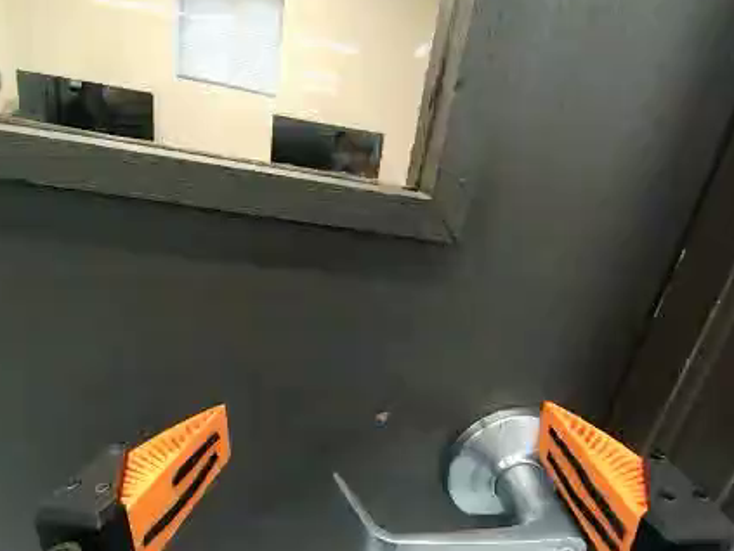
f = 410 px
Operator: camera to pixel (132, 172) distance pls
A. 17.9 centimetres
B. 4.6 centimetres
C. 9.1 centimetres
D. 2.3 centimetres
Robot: A
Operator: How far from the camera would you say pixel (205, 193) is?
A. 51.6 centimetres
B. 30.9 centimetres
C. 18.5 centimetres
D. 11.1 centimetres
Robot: C
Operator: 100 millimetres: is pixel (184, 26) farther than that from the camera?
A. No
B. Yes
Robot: B
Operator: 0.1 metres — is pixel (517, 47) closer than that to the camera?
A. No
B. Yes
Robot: A
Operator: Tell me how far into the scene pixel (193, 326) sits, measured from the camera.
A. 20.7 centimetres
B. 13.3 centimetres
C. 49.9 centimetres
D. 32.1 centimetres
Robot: A
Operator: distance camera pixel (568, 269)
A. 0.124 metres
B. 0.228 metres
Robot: B
